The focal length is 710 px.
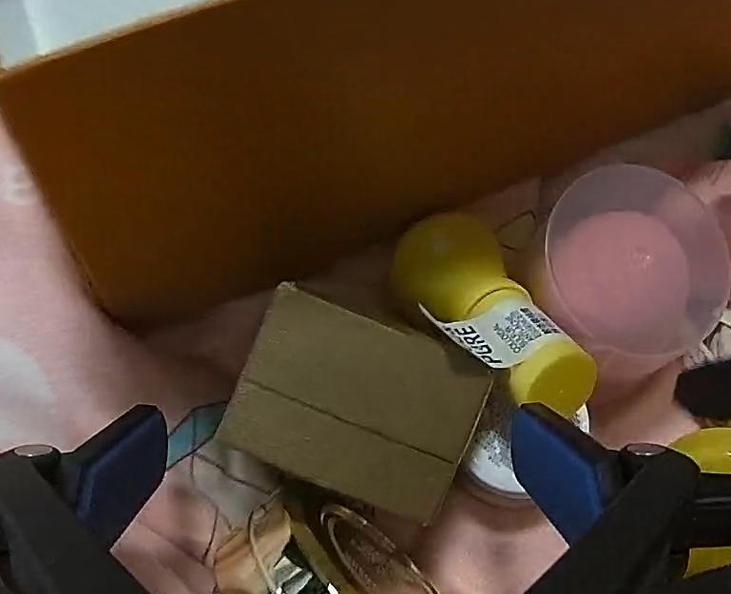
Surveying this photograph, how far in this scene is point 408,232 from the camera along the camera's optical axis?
21.8 cm

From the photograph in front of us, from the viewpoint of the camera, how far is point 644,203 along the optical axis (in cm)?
19.5

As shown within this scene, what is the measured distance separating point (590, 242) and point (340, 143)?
7.7cm

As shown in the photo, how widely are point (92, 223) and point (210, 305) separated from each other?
0.068 metres

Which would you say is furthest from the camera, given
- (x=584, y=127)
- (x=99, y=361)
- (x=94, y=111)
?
(x=584, y=127)

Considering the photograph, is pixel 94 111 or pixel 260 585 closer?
pixel 94 111

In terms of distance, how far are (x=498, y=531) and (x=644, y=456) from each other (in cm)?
11.4

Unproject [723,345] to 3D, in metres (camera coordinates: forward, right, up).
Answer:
(0.213, 0.118, -0.017)

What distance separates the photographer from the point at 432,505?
16.7cm

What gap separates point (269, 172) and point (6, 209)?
0.091m

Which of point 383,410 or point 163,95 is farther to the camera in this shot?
point 383,410

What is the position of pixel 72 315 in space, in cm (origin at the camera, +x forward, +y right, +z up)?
(18.1, -7.9, -0.6)

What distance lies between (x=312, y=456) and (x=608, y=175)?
4.43 inches

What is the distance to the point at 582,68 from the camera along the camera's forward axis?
184mm

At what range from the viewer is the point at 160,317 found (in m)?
0.202

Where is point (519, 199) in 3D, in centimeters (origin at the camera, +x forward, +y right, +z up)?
(24.5, 5.5, 3.4)

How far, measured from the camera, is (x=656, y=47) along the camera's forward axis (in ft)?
0.630

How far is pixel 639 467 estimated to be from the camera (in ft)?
0.331

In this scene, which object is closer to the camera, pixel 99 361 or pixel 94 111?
pixel 94 111

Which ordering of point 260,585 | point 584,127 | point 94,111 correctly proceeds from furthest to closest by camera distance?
point 584,127
point 260,585
point 94,111

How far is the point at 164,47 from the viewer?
0.115 m

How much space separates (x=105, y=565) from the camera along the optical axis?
2.81 inches

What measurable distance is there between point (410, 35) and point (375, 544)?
0.430 ft
